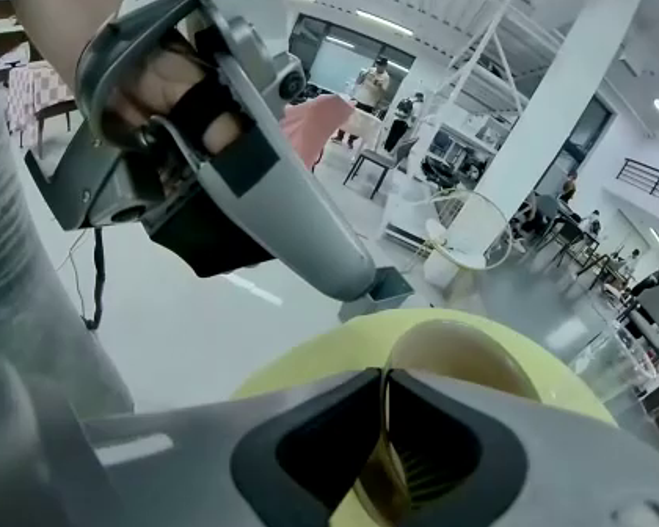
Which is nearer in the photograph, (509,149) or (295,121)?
(509,149)

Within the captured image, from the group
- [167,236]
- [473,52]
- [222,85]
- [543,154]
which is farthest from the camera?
[473,52]

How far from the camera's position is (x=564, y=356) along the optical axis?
1.051 metres

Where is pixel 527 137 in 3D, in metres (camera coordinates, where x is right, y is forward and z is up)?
(1.118, 0.958, 0.749)

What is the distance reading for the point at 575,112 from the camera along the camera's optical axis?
0.732 metres

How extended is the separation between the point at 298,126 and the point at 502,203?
143.9 centimetres

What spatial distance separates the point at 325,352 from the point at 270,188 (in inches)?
6.86

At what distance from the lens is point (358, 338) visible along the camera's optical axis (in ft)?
0.770

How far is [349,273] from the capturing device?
0.314 feet

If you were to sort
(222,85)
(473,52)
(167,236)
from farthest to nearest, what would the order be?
(473,52), (167,236), (222,85)

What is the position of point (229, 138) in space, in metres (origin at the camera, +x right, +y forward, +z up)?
(-0.039, 0.084, 0.046)

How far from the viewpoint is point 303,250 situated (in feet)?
0.295

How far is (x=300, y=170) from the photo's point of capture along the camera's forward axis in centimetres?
8.3

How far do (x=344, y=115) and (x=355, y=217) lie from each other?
0.840m

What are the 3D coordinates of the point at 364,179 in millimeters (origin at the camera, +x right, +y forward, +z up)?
(413, 2820, 1045)

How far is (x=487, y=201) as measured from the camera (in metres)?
1.216

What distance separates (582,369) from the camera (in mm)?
175

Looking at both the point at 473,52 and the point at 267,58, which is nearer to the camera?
the point at 267,58

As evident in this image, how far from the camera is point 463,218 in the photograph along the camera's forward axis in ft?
4.616

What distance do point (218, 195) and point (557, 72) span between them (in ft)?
5.856

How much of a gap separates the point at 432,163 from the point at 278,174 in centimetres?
175.5

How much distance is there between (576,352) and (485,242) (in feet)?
3.818
